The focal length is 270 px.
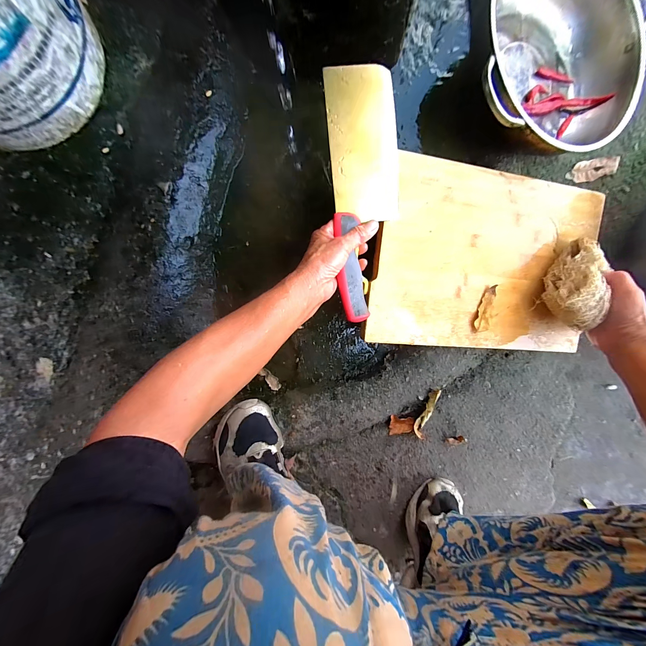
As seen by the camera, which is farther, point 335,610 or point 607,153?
point 607,153

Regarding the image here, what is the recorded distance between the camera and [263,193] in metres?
0.44

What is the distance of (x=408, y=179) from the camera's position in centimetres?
36.9

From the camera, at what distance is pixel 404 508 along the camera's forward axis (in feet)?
1.64

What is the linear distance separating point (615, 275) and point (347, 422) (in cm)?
43.2

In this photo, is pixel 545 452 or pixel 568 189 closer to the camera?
pixel 568 189

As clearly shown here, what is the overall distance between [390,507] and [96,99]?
808 millimetres

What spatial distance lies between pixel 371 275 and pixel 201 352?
0.795ft

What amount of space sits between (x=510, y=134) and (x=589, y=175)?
17.9 centimetres

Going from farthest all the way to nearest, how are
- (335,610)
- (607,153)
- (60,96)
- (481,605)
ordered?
(607,153) > (60,96) > (481,605) > (335,610)

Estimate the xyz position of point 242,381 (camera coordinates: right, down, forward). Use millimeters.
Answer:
(-78, 57, 268)

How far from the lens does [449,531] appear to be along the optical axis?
0.43 m

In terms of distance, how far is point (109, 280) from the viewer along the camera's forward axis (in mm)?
393

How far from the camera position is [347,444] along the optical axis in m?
0.48

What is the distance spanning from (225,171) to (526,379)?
61.7 centimetres

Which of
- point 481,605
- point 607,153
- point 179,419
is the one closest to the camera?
point 179,419

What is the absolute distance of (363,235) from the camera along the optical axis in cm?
33.1

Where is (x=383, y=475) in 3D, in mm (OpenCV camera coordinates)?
(108, 274, 492)

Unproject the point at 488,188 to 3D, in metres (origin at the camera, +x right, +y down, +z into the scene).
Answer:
(0.237, -0.193, 0.393)

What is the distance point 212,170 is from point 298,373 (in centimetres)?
34.1

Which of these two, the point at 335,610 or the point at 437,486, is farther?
the point at 437,486

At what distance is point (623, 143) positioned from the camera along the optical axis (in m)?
0.45

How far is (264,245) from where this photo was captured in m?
0.46
